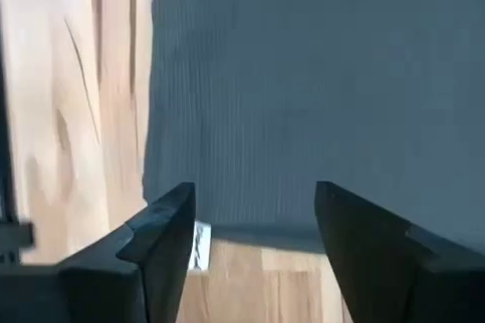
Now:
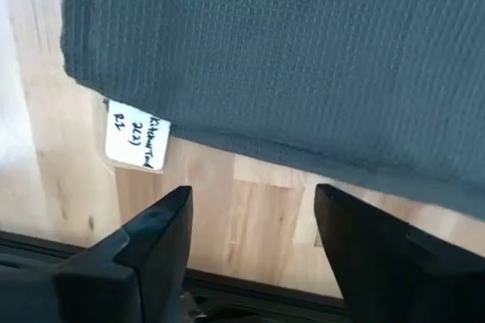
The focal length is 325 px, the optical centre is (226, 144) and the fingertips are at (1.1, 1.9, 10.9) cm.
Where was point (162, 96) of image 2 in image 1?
[204, 204]
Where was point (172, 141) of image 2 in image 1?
[213, 243]
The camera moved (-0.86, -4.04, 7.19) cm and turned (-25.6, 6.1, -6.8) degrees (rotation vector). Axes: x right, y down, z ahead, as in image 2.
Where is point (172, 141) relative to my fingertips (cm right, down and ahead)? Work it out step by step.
In image 1: (213, 243)
Lens distortion: small
Corrected for the turn = (213, 243) rotated by (25.6, -6.1, 6.8) degrees = (176, 91)
Shift in y = 91 - 141 = -50 px
Pixels from centre = 91 - 144 = -53 px
Depth = (focal length * move down - pixels from centre * move ahead) / shift = (325 * (-4.04) - (-53) * 7.19) / (-50) = (-1313 - (-381.07)) / (-50) = -931.93 / (-50) = 18.6 cm
Right of the camera = (x - centre x) * depth / focal length = (172 - 226) * 18.6 / 325 = -3.1 cm
Down from the camera = (y - centre y) * depth / focal length = (141 - 144) * 18.6 / 325 = -0.2 cm
Offset = (right, down, depth) - fingertips = (-3.1, -0.2, 18.6) - (1.1, 1.9, 10.9) = (-4.2, -2.1, 7.7) cm
Between the fingers? no
